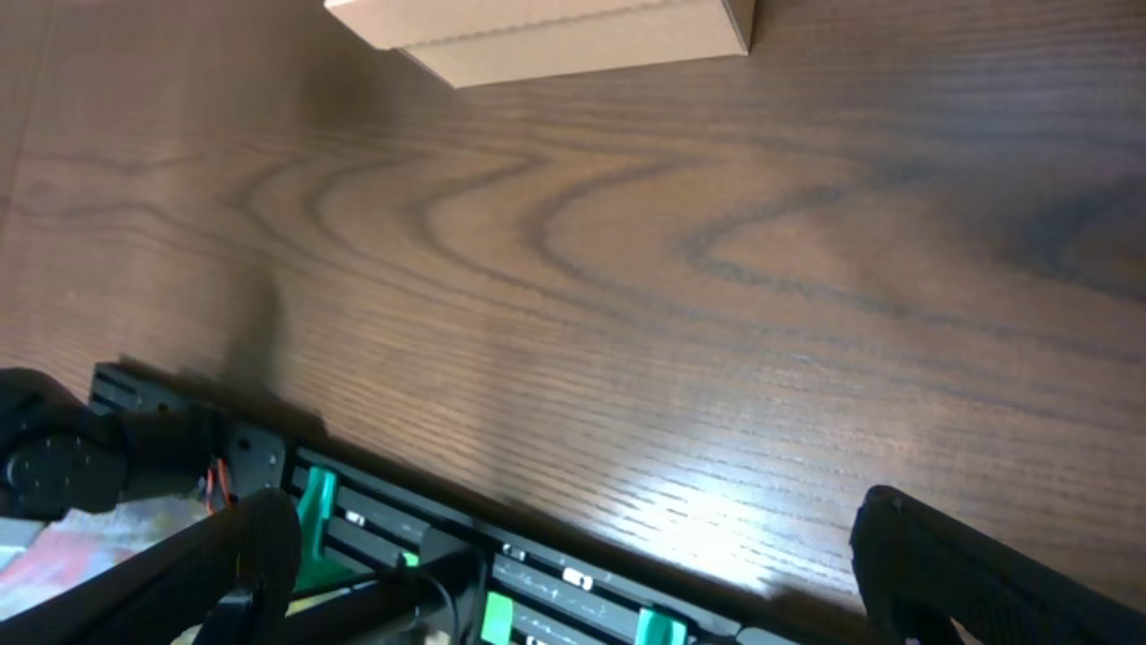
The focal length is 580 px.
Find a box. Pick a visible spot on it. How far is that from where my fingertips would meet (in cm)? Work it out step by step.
Where the fingertips would meet: pixel (566, 533), depth ≈ 9.5 cm
Box: pixel (484, 42), depth ≈ 30.7 cm
Forward = object depth - fingertip depth = 30.7 - 9.5 = 21.2 cm
Right of the fingertips ≈ -4.4 cm
Down from the fingertips ≈ -18.2 cm
Straight-line distance = √(forward² + right² + down²) = √(21.2² + (-4.4)² + (-18.2)²) = 28.3 cm
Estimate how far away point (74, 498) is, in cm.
33.6
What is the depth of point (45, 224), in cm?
67.2
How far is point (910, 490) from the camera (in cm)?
23.9
